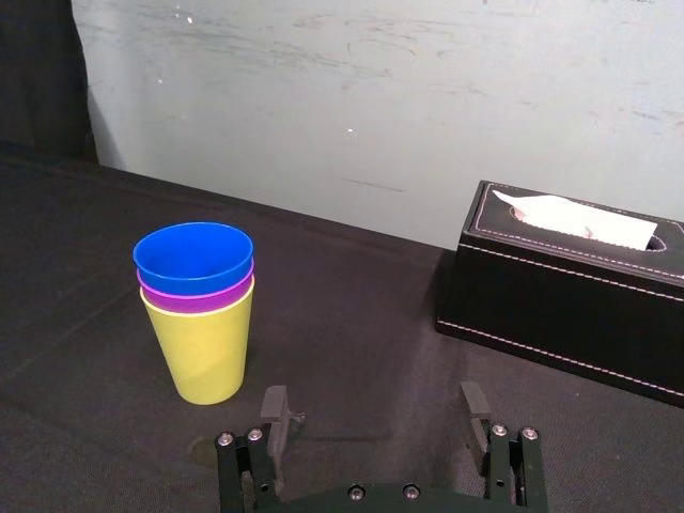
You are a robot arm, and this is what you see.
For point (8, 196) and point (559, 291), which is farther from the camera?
point (8, 196)
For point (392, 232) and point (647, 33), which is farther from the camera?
point (392, 232)
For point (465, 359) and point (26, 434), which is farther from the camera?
point (465, 359)
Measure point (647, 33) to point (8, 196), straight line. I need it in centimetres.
80.2
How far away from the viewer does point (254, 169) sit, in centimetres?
82.8
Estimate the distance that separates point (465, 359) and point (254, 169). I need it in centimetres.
62.6
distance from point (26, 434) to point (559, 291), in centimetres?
35.0
